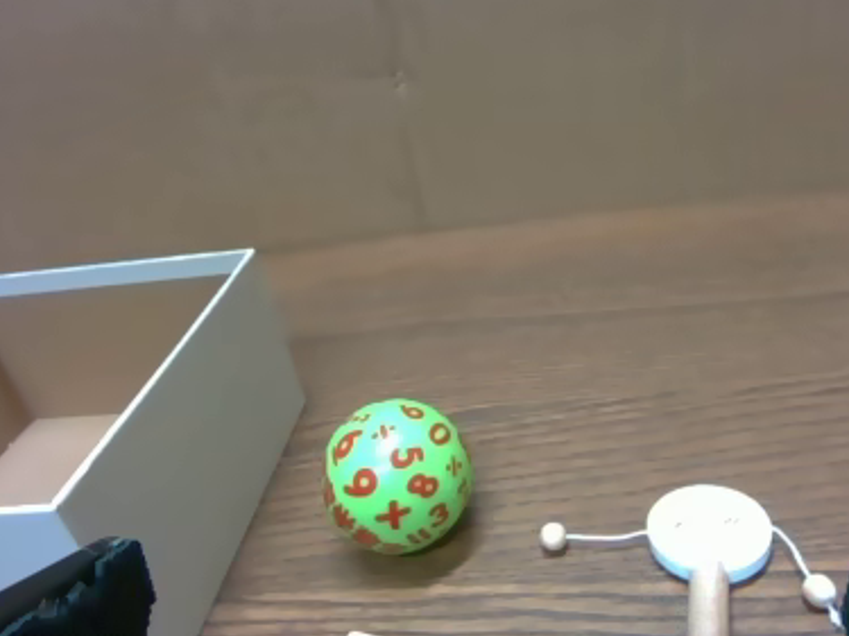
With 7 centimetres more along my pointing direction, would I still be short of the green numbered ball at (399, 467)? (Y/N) Y.
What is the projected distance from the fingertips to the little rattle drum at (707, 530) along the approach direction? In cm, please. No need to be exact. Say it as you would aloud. Seventeen centimetres.
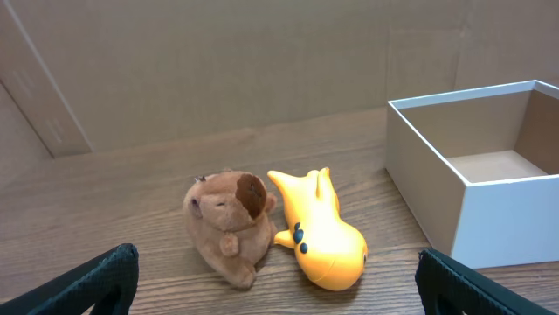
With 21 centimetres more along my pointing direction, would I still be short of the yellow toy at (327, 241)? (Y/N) N.
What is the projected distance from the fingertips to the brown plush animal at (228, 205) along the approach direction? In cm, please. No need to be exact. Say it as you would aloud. Thirteen centimetres.
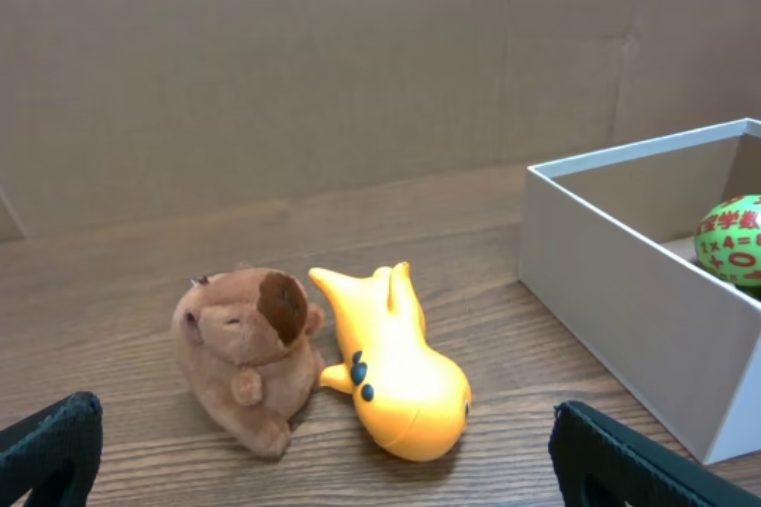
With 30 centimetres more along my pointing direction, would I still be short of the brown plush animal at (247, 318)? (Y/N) N.
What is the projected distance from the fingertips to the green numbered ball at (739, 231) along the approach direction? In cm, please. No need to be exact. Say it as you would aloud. Twenty-two centimetres.
